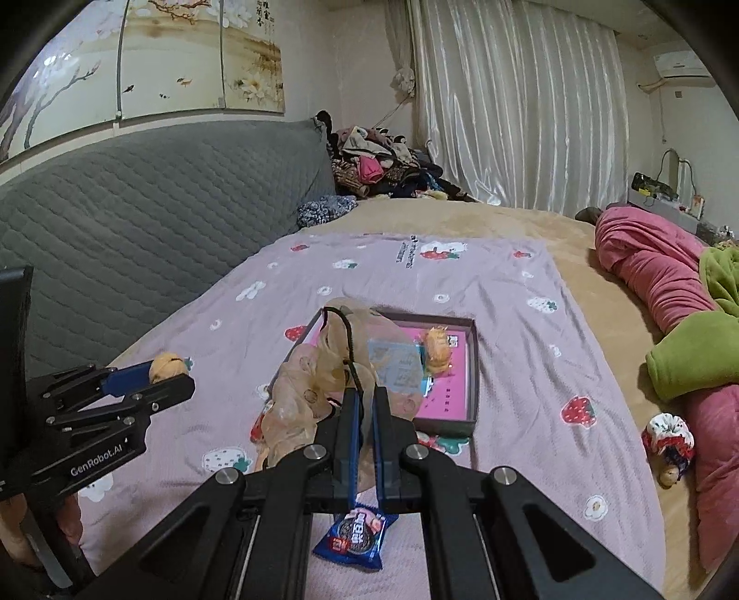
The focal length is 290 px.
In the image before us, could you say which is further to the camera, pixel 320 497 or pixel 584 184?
pixel 584 184

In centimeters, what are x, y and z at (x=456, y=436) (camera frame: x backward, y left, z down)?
(-34.4, -11.9, 15.2)

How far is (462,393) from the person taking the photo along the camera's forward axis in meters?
0.397

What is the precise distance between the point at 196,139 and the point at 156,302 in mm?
605

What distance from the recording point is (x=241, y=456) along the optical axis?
0.331m

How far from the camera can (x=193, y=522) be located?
1.92 inches

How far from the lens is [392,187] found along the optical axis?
1764 mm

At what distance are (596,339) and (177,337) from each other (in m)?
0.925

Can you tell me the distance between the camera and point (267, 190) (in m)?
1.105

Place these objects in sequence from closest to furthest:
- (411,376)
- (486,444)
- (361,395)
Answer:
(361,395) < (411,376) < (486,444)

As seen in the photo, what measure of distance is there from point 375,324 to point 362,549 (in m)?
0.224

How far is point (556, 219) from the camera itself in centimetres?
121.4

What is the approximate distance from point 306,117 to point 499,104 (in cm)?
163.2

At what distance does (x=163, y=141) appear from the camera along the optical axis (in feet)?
1.944

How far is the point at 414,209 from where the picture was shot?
1367 millimetres

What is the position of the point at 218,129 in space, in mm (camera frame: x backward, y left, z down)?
(-836, 605, -787)

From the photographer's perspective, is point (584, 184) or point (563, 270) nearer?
point (563, 270)

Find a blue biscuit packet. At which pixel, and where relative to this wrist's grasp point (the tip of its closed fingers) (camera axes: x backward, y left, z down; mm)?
(354, 538), offset (-89, 14, 174)
